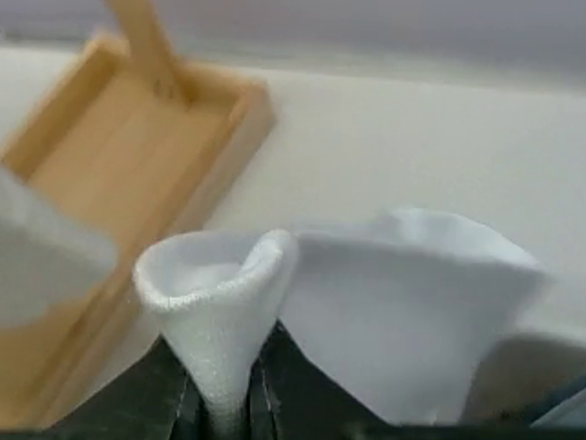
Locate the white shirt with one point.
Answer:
[408,291]

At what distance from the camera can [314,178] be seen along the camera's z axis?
71.0cm

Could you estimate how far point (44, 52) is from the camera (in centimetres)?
90.3

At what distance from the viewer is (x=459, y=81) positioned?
0.740m

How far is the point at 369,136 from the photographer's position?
2.378 ft

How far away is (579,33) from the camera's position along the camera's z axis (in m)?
0.690

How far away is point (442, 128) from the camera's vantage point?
2.333ft

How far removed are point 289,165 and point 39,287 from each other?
30.1 centimetres

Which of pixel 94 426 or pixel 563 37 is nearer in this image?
pixel 94 426

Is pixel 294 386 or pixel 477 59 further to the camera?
pixel 477 59

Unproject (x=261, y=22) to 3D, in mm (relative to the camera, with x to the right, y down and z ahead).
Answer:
(-36, -221, 805)

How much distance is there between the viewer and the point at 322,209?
68.9 cm

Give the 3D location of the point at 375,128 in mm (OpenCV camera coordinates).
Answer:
(81, -91, 727)

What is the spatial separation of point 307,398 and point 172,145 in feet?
2.266

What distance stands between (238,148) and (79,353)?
0.249 metres

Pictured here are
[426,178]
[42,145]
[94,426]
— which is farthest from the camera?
[42,145]

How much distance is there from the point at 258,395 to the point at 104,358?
58.7 centimetres

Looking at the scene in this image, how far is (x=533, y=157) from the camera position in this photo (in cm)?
67.5
